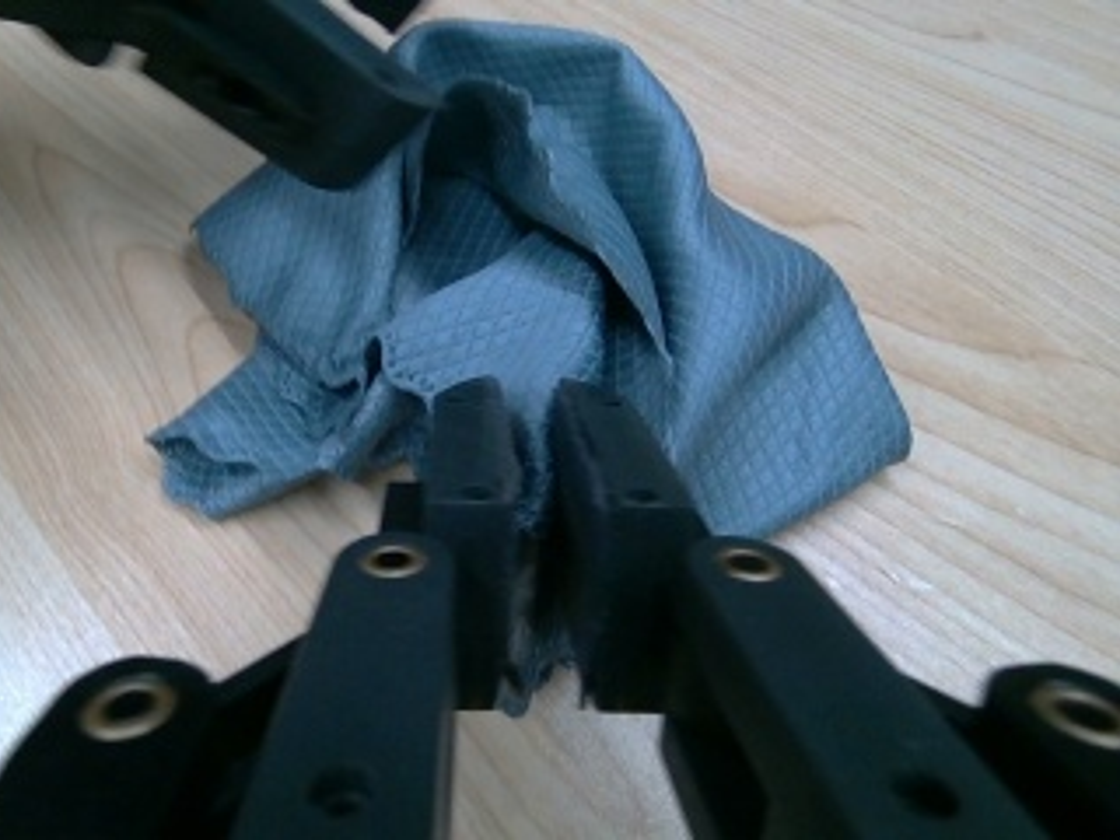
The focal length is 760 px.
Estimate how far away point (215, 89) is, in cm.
10.2
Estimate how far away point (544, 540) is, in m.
0.092
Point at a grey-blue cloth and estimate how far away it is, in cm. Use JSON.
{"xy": [533, 257], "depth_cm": 12.3}
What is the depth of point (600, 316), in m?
0.118
